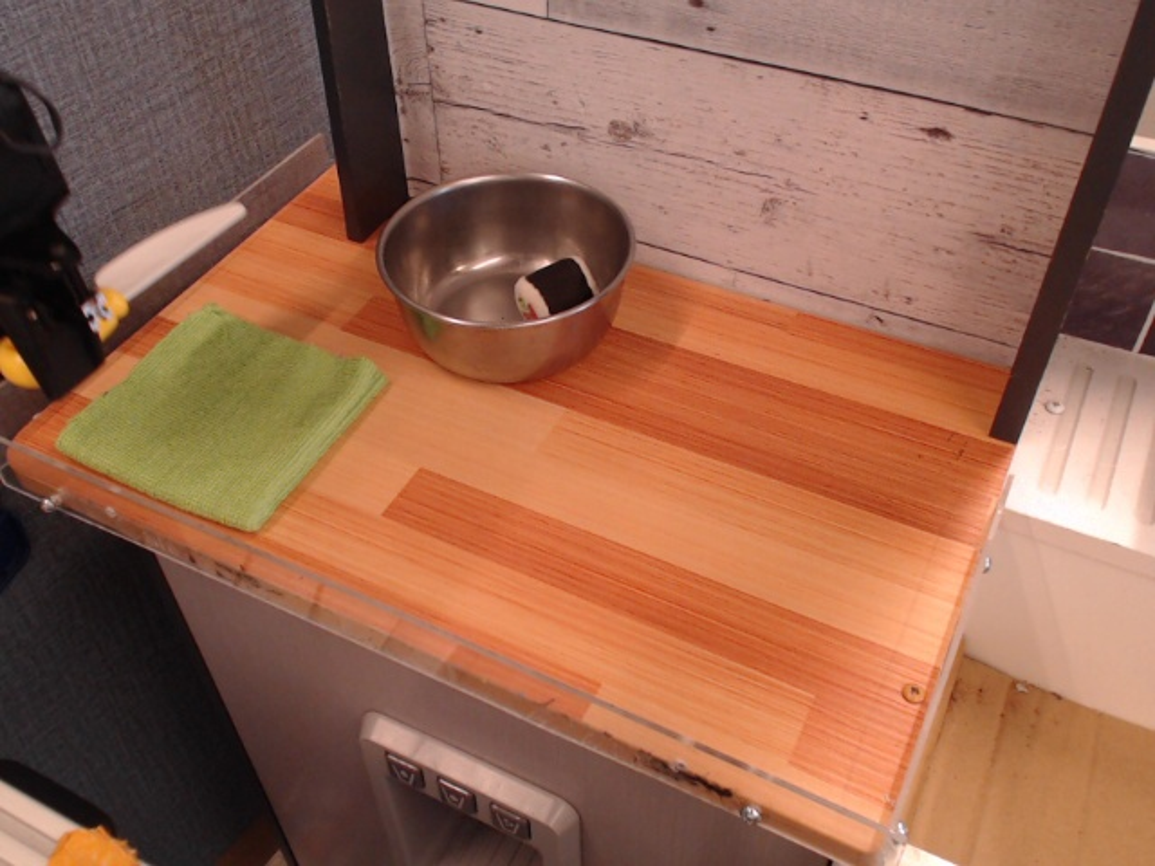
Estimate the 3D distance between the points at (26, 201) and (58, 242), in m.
0.03
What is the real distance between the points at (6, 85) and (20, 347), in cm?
9.0
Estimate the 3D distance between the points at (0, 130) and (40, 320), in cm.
6.5
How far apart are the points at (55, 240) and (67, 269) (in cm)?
1.3
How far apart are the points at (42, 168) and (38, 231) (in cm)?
2.6
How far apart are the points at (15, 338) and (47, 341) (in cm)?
1.2
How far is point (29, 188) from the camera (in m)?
0.39
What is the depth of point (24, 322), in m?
0.38
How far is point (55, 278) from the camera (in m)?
0.39
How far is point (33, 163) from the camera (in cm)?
38.6
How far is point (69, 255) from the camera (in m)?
0.37
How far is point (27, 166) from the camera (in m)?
0.39
